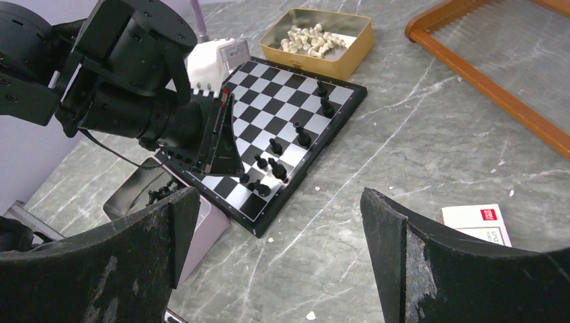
> What distance is there between the surface at (80, 184) and the surface at (126, 192)? Roughly is fine. Don't use digits.
nineteen centimetres
> Which has the lower depth value, the surface at (68, 209) or the surface at (473, 190)?
the surface at (473, 190)
> How far is the surface at (473, 190) from the surface at (311, 87)? Roughly is fine. Don't use digits.
twenty-nine centimetres
> Depth reading at the surface at (126, 192)? Roughly is fine. Don't use digits.
forty-nine centimetres
